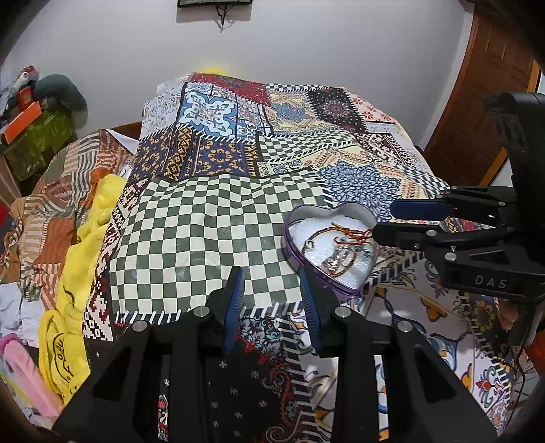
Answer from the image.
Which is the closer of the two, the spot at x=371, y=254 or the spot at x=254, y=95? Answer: spot at x=371, y=254
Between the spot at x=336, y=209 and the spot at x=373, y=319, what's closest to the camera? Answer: spot at x=373, y=319
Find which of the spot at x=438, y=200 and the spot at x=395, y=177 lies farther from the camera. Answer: spot at x=395, y=177
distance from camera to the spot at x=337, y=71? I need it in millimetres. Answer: 1121
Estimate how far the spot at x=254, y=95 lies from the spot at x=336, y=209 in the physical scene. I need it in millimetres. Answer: 503
